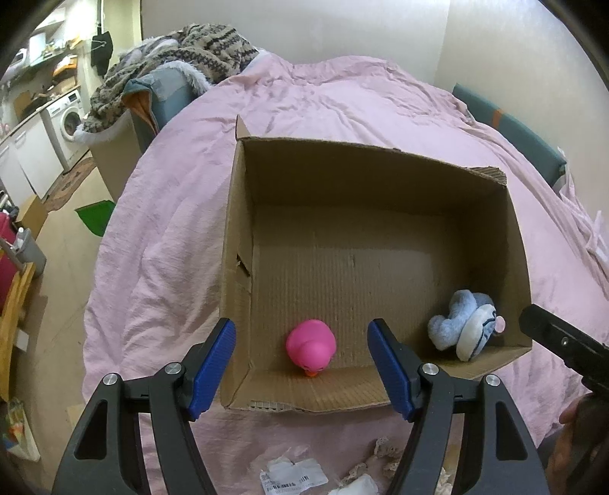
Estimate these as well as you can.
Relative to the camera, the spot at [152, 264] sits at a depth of 245 millimeters.
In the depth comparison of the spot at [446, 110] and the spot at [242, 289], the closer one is the spot at [242, 289].
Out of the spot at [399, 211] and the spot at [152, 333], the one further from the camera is the spot at [399, 211].
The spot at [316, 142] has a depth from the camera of 159 millimeters.
